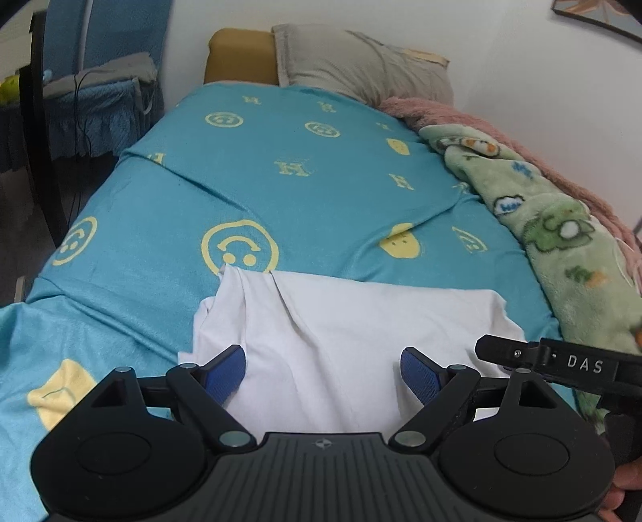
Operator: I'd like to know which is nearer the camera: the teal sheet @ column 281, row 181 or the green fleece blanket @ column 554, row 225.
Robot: the teal sheet
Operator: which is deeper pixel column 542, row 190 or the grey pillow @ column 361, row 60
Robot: the grey pillow @ column 361, row 60
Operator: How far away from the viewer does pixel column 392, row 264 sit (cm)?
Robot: roughly 32.9 centimeters
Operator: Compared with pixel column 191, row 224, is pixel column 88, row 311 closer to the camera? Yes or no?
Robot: yes
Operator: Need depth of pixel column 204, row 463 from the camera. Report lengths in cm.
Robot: roughly 5.0 centimeters
